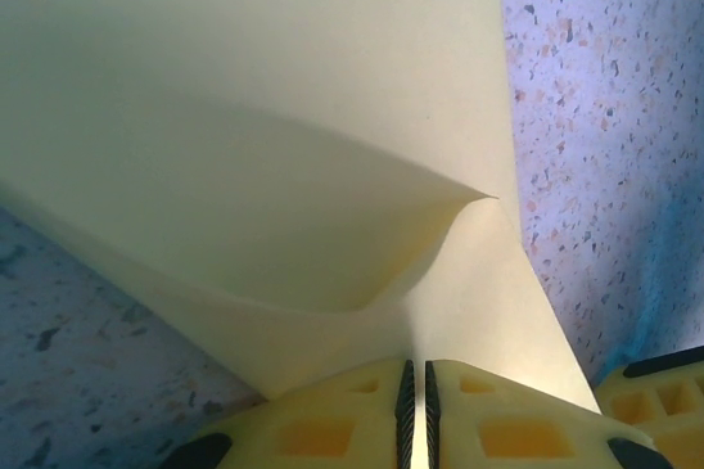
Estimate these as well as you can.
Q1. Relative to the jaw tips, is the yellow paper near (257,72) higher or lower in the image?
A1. higher

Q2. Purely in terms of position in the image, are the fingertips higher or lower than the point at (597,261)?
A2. lower

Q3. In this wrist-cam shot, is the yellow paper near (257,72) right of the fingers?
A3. no

